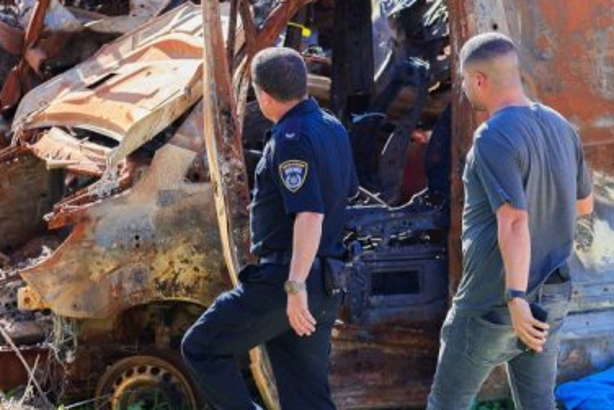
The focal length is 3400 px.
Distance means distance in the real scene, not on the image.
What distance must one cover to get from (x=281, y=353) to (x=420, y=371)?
2553 mm

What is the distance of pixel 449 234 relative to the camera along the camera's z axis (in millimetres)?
15003

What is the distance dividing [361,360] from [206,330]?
95.4 inches

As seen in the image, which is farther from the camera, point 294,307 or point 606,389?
point 606,389

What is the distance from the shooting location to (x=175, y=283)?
1490 cm

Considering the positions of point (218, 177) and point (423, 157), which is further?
point (423, 157)

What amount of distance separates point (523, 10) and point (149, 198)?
6.15ft

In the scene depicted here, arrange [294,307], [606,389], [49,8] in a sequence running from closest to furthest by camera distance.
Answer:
[294,307]
[606,389]
[49,8]

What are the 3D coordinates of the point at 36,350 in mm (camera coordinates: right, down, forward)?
(-1215, 653, 15341)

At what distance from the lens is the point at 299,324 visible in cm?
1218

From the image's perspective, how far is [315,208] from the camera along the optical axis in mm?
12140

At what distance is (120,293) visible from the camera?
14.8 meters

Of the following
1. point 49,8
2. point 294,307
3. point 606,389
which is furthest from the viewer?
point 49,8

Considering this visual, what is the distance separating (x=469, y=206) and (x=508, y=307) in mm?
520

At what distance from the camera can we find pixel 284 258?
12453mm

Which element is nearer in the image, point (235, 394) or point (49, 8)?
point (235, 394)

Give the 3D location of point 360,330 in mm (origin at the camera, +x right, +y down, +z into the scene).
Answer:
(235, 555, 15024)

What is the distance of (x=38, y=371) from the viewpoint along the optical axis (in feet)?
50.5

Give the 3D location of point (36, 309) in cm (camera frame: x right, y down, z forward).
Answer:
(-121, 47, 1528)

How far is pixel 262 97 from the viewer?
41.0ft

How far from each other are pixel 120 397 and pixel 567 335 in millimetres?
2027

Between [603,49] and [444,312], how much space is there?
1.39 metres

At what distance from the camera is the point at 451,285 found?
49.3ft
